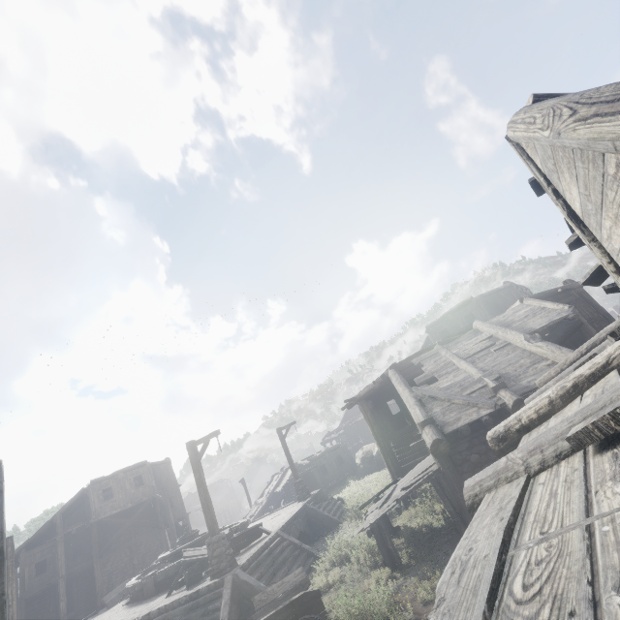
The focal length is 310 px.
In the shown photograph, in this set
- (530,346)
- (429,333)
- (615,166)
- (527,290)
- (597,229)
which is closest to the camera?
(615,166)

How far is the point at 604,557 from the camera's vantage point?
118 cm

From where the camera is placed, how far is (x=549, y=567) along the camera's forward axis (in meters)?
1.33

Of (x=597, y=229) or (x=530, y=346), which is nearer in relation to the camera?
(x=597, y=229)

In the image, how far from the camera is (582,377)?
143 inches

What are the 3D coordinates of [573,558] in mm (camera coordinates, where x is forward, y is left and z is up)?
(1287, -1092, -1032)

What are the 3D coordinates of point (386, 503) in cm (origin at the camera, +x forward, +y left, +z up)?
(1040, -255, -648)

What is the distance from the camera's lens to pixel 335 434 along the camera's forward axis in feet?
145

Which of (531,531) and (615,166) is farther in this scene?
(615,166)

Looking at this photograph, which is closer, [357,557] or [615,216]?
[615,216]

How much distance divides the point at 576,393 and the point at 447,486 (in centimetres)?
712

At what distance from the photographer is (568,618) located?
1.05 meters

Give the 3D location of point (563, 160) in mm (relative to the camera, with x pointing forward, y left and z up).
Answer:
(3340, -2729, 1613)

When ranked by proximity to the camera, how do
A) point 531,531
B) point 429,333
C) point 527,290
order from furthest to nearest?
1. point 527,290
2. point 429,333
3. point 531,531

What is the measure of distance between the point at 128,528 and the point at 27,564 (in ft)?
24.1

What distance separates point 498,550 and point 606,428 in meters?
1.07

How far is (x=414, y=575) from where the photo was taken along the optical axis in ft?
27.2

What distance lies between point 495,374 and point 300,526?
40.7 feet

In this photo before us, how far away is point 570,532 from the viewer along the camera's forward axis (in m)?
1.46

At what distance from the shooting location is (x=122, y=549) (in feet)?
86.5

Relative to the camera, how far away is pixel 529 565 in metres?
1.44

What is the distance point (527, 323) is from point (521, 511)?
1316 centimetres

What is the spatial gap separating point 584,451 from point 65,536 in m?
38.8
